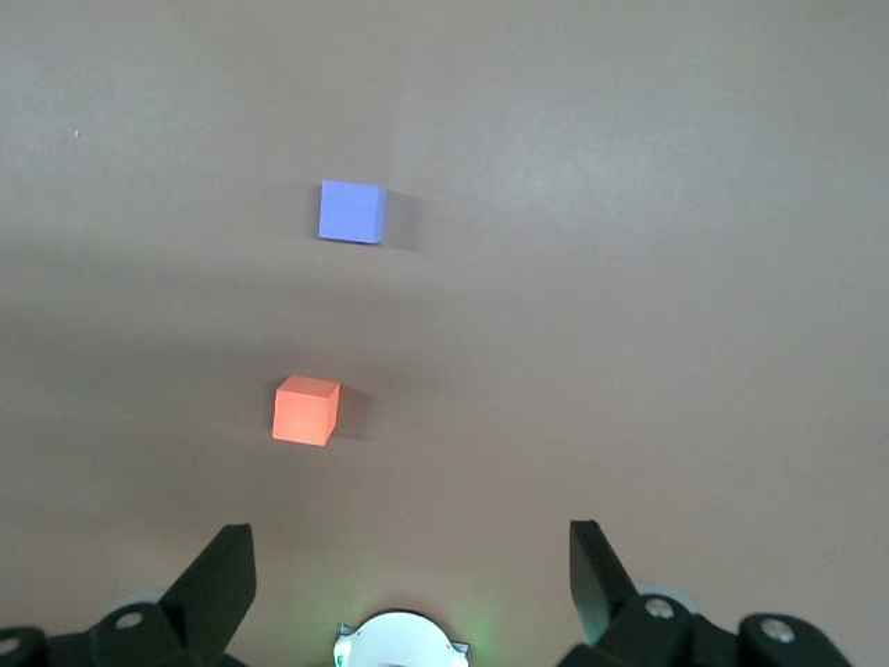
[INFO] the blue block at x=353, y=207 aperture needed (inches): 2.6
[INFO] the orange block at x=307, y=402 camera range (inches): 24.4
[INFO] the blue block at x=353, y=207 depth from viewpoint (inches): 22.1
